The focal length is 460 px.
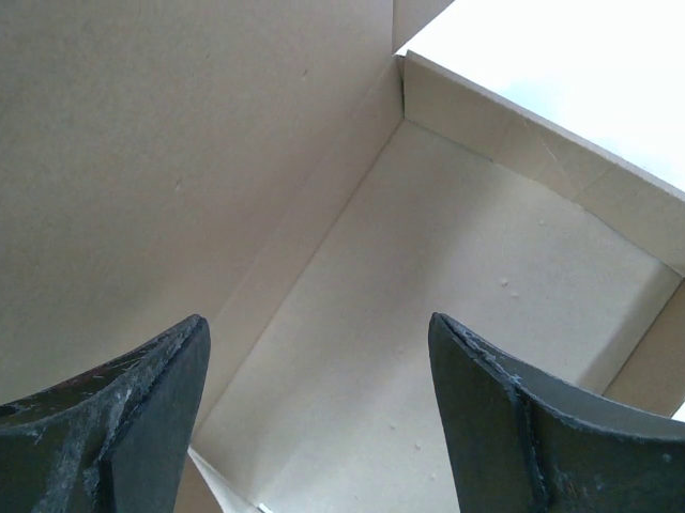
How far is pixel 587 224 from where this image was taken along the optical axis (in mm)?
260

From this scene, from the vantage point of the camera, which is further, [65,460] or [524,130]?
[524,130]

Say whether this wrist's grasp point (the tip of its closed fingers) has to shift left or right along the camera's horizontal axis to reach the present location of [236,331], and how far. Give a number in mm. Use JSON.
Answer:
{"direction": "left", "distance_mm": 51}

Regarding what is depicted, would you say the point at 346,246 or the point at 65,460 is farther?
the point at 346,246

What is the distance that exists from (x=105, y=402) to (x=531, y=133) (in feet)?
0.756

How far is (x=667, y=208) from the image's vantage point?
0.222 metres

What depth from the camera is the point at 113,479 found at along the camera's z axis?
0.080 metres

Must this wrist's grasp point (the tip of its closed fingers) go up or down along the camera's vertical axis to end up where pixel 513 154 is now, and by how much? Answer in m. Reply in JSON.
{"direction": "up", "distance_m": 0.078}

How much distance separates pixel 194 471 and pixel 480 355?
248mm

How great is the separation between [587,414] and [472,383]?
0.035m

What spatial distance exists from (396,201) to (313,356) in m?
0.107

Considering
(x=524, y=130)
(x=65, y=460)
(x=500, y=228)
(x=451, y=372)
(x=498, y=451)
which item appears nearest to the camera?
(x=65, y=460)

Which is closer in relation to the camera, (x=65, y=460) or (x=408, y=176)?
(x=65, y=460)

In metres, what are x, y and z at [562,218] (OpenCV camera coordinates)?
(0.124, -0.021, 0.262)

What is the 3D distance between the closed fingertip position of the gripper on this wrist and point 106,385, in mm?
74

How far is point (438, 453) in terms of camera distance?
0.862ft

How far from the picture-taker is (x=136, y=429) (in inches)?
3.52

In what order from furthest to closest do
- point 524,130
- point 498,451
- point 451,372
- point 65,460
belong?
point 524,130 > point 451,372 > point 498,451 > point 65,460

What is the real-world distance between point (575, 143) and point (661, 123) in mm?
68

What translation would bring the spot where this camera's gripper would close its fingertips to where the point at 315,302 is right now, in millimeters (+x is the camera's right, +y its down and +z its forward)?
(-9, 7, 136)

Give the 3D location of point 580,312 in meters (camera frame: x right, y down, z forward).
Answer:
(0.131, 0.031, 0.256)

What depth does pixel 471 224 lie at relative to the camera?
27.1 centimetres

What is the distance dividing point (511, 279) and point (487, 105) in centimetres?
9.7

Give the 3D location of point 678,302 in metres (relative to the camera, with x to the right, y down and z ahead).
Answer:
(0.173, 0.024, 0.241)

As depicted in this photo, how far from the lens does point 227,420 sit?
11.34 inches

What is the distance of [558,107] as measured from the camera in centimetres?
26.8

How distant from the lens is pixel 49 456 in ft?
0.203
